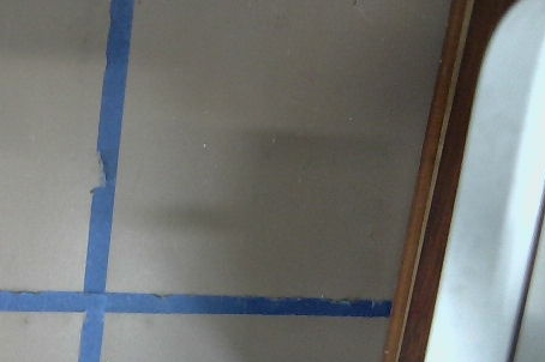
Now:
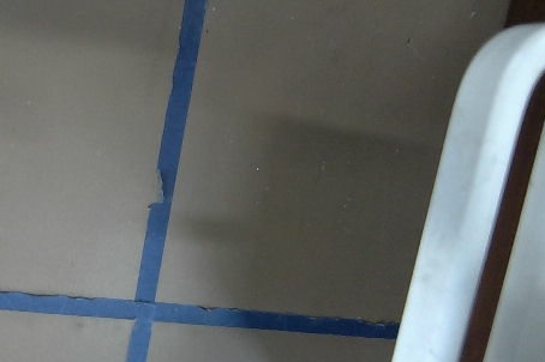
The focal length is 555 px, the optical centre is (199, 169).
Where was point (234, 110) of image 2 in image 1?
[175, 85]
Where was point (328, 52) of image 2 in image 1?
[270, 18]
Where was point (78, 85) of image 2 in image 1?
[4, 66]
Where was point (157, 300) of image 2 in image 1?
[108, 290]
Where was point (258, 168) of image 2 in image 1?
[205, 145]
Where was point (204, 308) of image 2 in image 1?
[159, 295]
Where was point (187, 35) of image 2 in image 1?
[118, 7]
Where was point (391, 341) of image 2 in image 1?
[359, 318]
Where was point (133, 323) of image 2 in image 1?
[84, 315]
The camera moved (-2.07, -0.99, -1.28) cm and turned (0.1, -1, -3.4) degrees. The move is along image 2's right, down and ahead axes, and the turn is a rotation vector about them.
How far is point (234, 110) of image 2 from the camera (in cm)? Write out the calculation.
Same point in image 1: (175, 85)
Lens distortion: small
With the camera's turn undone = (175, 85) rotated by (-0.1, 1, 3.4) degrees = (190, 85)
Shift in x = 190 - 234 = -44 px
Pixels from centre = 190 - 199 = -9 px
Depth = (focal length · move right - pixels from centre · move ahead) / shift = (555 · (-2.07) - (-9) · (-1.28)) / (-44) = (-1148.85 - 11.52) / (-44) = -1160.37 / (-44) = 26.4 cm
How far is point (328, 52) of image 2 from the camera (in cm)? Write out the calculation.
Same point in image 1: (270, 18)
Lens distortion: small
With the camera's turn undone = (270, 18) rotated by (-0.1, 1, 3.4) degrees = (289, 23)
Shift in x = 289 - 328 = -39 px
Pixels from centre = 289 - 199 = 90 px
Depth = (focal length · move right - pixels from centre · move ahead) / shift = (555 · (-2.07) - 90 · (-1.28)) / (-39) = (-1148.85 - (-115.2)) / (-39) = -1033.65 / (-39) = 26.5 cm
